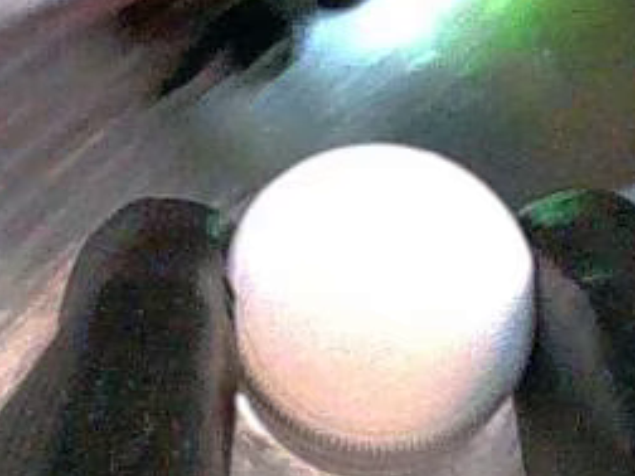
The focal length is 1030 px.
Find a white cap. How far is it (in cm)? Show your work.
Location: (381, 270)
Edges: (381, 147), (381, 472)
Span in the image = 472 - 147 = 325 px
Real span: about 2.9 cm
Distance from the camera = focal length * real span / span in the image = 1030 * 2.9 / 325 = 9.2 cm
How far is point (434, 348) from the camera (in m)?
0.089
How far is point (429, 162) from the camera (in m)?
0.095
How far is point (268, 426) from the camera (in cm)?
9.2
